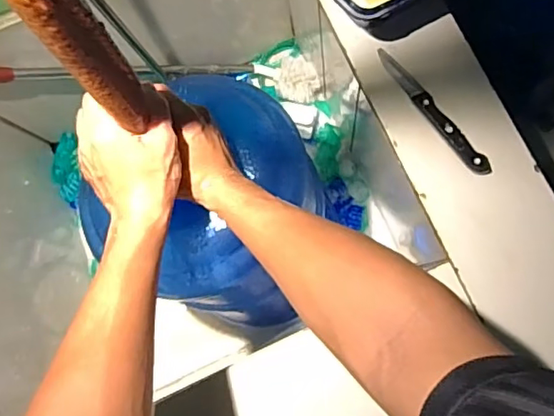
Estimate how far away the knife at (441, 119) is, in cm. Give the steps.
Edge pixels: (378, 52), (487, 175)
Actual size across the view ≈ 18.1 cm
Size in the image = √((487 − 378)² + (175 − 52)²) = 164 px
Focal length ≈ 530 px
Depth = focal length × actual size / size in the image = 530 × 18.1 / 164 = 58.5 cm
